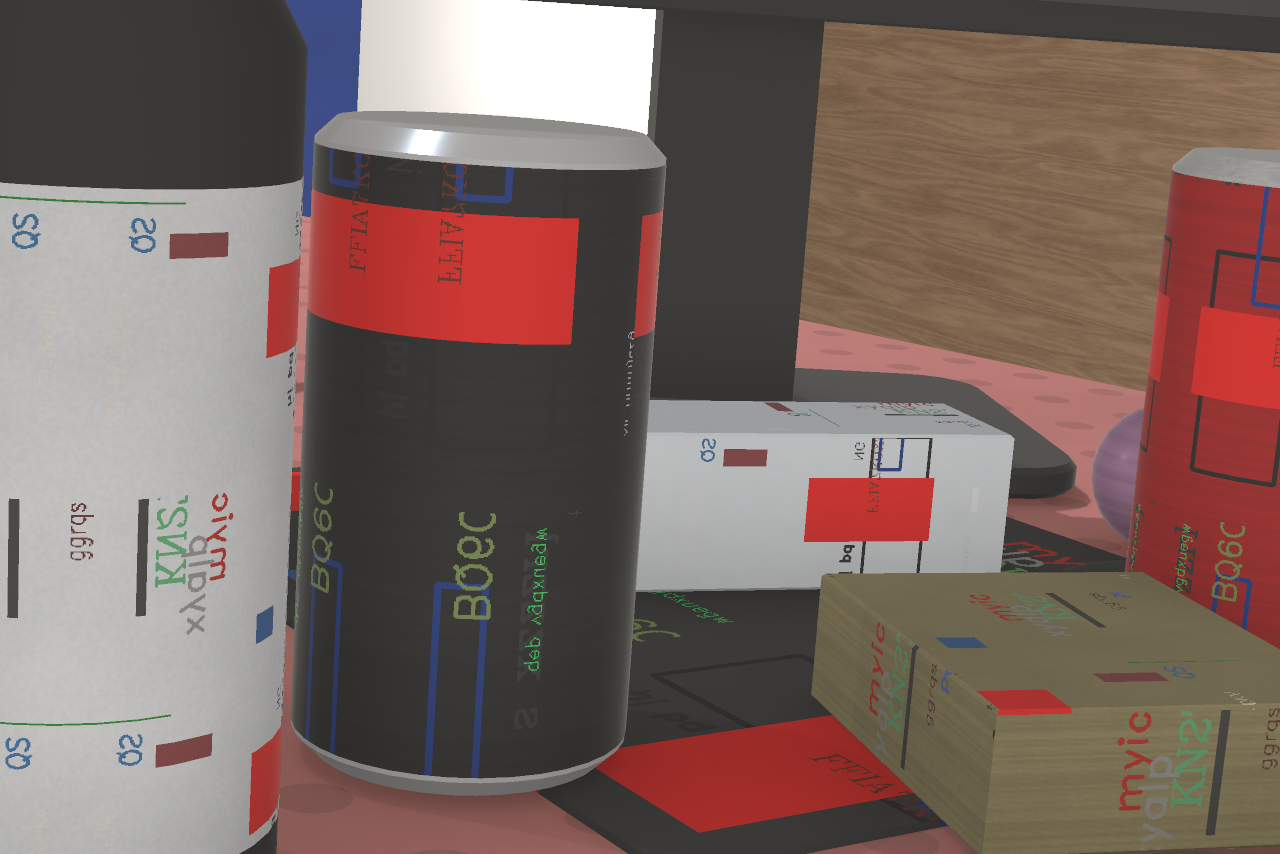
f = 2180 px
Tell me if the can near (473, 446) is beyond 59 centimetres from the camera.
[A] Yes
[B] No
B
At what distance from the camera does the point at (1264, 63) appear?
[A] 817.9 centimetres
[B] 1670.4 centimetres
[C] 400.5 centimetres
C
Of the point at (343, 78) and the point at (496, 482), which is a longer way from the camera?
[A] the point at (496, 482)
[B] the point at (343, 78)
B
Distance, the point at (1264, 63) to the can near (473, 446)?
[A] 386.3 centimetres
[B] 575.2 centimetres
A
